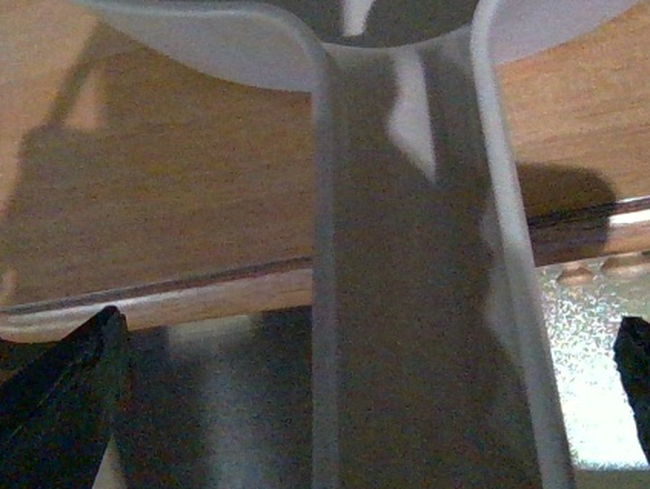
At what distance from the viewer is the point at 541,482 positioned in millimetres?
70

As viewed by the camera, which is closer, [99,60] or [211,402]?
[99,60]

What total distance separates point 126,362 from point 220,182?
0.251 feet

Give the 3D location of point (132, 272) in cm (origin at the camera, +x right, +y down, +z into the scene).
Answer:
(-5.5, 0.8, 17.5)

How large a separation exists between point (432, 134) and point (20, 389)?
73mm

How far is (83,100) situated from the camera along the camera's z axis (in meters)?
0.187

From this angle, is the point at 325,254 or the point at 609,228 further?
the point at 609,228

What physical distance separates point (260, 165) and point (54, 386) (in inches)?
3.89

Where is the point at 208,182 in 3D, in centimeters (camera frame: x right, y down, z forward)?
(-3.3, -1.8, 17.2)

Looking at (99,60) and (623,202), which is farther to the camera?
(99,60)

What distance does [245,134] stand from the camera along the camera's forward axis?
0.171 metres

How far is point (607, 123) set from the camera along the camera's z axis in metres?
0.149

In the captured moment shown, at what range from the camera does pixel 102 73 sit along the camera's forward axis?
7.35 inches

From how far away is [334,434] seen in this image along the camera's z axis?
0.075m

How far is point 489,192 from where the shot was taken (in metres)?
0.090

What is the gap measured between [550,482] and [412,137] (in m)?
0.058

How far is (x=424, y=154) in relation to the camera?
0.340 ft
